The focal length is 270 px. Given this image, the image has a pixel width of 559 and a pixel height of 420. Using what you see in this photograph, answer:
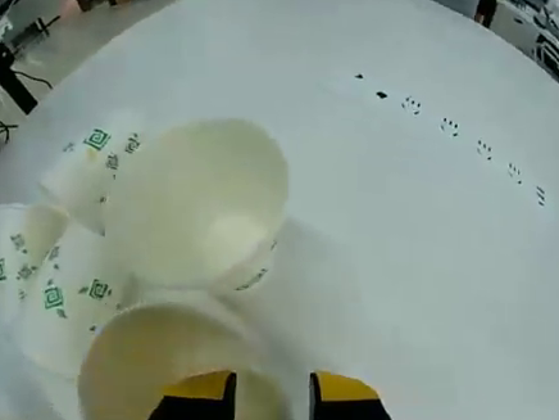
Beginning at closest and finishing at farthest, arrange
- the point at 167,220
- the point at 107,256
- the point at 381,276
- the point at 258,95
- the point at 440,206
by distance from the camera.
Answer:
the point at 167,220
the point at 107,256
the point at 381,276
the point at 440,206
the point at 258,95

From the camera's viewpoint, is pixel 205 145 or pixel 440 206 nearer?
pixel 205 145

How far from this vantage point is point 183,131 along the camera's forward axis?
0.104 metres

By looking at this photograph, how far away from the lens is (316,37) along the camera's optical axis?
0.973 ft

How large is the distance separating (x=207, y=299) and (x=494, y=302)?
20.3 cm

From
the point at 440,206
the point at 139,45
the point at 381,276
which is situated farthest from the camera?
the point at 139,45

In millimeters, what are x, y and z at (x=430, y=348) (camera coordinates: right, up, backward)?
(96, -83, -133)

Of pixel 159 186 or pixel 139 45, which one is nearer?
pixel 159 186

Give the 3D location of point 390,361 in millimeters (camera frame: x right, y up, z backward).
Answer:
(67, -87, -131)

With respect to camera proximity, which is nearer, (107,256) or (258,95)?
(107,256)

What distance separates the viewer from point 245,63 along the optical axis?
269 millimetres

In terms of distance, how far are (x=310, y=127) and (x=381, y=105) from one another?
7.7 centimetres

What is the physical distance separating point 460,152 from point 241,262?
228 millimetres

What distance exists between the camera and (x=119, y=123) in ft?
0.518

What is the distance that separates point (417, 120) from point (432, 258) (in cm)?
13.5

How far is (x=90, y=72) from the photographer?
0.321 meters

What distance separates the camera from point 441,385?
0.120 meters

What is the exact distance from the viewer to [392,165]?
0.642 ft

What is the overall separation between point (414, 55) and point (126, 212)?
0.368 m

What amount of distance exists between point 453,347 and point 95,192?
25.0 centimetres

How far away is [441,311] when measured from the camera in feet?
0.469

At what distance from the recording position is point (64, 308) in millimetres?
96

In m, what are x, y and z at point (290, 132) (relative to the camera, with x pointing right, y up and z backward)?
(0.009, 0.063, -0.213)
